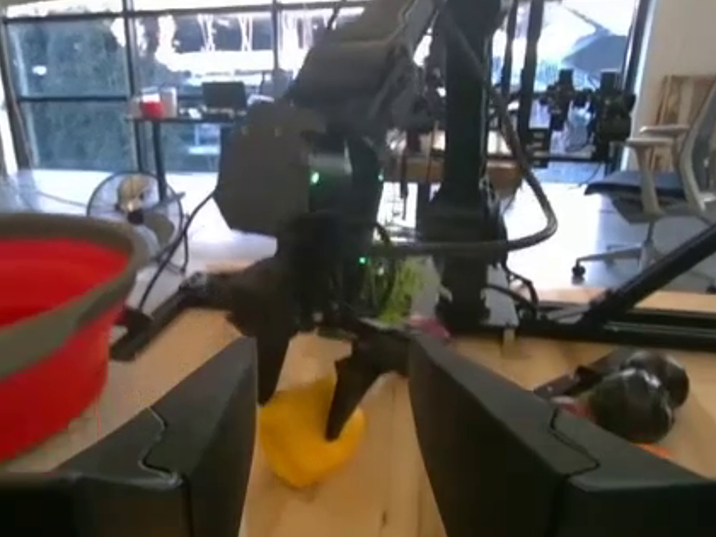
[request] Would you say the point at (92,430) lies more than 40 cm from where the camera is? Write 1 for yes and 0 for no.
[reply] 0
